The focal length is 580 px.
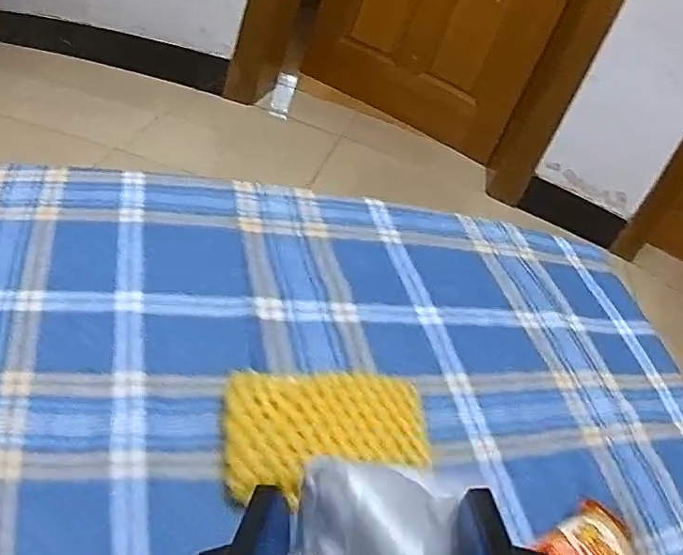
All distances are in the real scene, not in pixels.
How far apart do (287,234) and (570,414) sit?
182 millimetres

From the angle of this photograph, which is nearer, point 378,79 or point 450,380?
point 450,380

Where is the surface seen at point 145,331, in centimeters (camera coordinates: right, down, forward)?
(-8.6, 2.2, 24.2)

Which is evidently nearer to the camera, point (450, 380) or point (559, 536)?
point (559, 536)

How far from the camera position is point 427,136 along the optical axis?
194.9cm

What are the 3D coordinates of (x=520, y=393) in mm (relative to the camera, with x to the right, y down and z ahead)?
(90, 57, 277)

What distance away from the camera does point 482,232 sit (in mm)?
391

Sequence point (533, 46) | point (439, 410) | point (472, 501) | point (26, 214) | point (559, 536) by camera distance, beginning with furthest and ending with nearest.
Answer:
point (533, 46) > point (26, 214) > point (439, 410) > point (559, 536) > point (472, 501)

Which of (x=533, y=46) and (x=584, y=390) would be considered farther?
(x=533, y=46)

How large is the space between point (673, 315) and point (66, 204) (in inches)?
68.91

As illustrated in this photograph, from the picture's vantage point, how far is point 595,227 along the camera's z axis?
1.714m

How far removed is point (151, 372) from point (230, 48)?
5.445 ft

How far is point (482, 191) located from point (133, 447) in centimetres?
167.6

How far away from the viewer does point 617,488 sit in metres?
0.243

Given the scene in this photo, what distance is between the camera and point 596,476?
24.6 cm

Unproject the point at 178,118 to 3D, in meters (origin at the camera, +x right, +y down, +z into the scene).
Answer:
(-0.474, -0.468, 1.593)

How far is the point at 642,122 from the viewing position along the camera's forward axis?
149.5cm

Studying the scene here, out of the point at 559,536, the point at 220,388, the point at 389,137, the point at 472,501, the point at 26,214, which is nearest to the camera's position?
the point at 472,501

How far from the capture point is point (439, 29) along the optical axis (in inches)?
70.00

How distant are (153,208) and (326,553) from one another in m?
0.238

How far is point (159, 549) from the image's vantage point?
0.170 m

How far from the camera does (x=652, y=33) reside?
1336mm

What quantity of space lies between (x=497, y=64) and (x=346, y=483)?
6.040 feet
